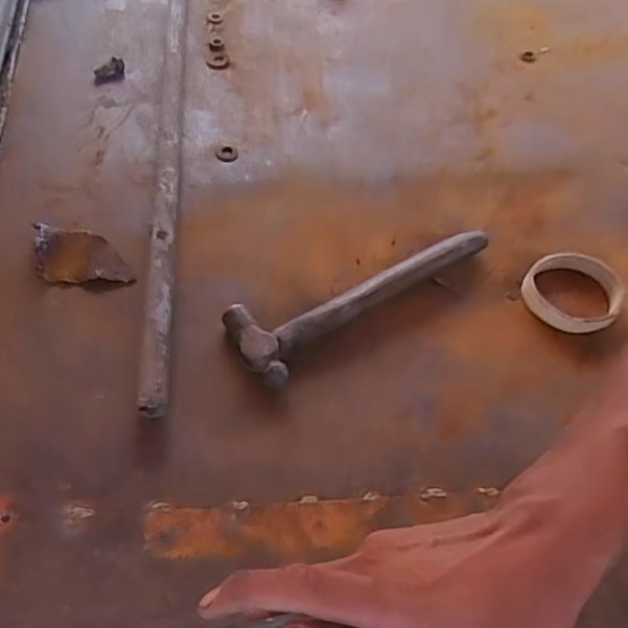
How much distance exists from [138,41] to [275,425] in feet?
1.973

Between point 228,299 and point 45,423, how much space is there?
0.697 feet

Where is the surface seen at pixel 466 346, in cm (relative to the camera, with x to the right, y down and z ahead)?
(13.9, 3.3, 58.6)

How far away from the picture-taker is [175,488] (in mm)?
451

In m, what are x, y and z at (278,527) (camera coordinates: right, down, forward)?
(-0.029, 0.164, 0.439)

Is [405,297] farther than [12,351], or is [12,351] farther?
[405,297]

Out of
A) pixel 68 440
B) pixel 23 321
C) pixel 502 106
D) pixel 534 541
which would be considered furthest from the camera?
pixel 502 106

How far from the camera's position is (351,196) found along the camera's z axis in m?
0.684

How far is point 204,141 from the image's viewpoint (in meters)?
0.697

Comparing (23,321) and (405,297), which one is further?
(405,297)

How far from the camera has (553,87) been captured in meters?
0.842

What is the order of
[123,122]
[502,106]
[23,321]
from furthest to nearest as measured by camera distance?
[502,106], [123,122], [23,321]

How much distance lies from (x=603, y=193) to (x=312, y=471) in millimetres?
478

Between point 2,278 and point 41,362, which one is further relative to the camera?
point 2,278

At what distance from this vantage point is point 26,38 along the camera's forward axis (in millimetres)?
786

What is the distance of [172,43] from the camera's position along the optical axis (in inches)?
30.25

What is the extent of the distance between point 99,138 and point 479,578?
62.7cm

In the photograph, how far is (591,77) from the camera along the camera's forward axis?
0.867 metres

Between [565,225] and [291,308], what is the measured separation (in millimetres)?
325

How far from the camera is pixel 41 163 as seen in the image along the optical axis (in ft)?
2.121

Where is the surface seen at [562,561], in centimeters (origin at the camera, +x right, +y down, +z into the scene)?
(10.8, 11.2, 27.4)

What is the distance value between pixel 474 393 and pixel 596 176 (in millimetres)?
347

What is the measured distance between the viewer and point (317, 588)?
0.805 feet
